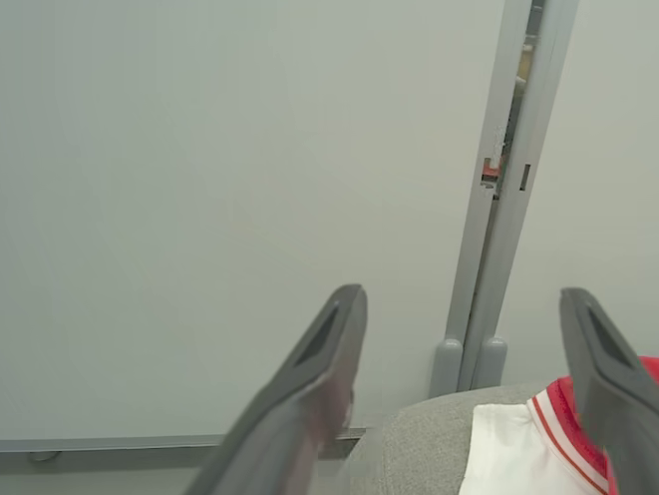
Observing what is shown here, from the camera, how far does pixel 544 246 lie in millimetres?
622

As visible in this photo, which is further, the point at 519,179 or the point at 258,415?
the point at 519,179

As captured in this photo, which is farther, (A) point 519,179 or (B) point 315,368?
(A) point 519,179

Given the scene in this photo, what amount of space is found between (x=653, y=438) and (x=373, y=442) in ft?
1.168

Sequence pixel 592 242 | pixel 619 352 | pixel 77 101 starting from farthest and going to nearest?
pixel 592 242 → pixel 77 101 → pixel 619 352

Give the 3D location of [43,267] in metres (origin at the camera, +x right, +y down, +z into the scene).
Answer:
(-0.308, 0.023, 0.614)

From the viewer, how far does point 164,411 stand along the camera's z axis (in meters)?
0.697

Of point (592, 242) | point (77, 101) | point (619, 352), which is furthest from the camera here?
point (592, 242)

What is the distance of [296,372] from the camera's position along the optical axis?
87 mm

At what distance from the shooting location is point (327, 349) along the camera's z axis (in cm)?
9.1

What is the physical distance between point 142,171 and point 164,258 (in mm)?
102

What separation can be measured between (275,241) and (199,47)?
217mm

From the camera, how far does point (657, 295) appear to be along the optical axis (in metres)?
0.653

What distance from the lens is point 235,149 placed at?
0.569 m

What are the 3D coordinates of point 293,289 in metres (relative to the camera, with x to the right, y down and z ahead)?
(-0.042, 0.054, 0.636)

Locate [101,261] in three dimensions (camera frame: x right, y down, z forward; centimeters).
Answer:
(-24.9, 1.7, 61.3)

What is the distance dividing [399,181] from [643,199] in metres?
0.340

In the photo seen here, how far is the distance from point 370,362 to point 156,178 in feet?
1.140

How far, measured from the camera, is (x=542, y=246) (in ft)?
2.040

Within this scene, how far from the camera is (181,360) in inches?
26.30

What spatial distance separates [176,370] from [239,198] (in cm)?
24.6

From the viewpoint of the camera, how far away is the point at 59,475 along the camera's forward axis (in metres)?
0.748

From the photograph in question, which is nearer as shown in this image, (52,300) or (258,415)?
(258,415)
